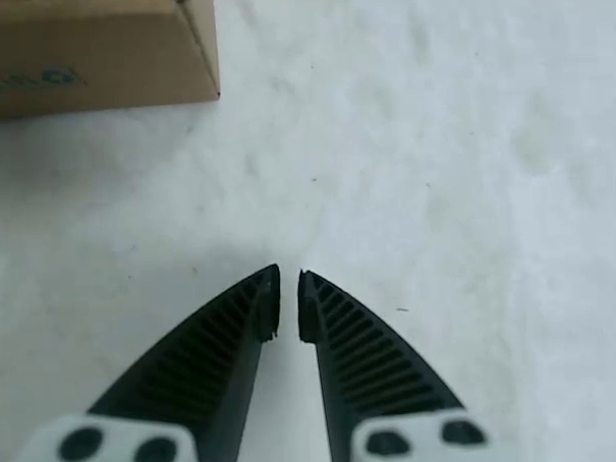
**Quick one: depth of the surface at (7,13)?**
104 mm

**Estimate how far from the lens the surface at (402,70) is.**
173 mm

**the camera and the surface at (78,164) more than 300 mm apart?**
no

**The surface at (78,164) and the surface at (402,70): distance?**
124 mm

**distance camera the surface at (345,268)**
163 mm

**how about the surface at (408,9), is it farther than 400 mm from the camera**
no

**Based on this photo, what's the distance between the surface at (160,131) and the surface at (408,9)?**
105 mm

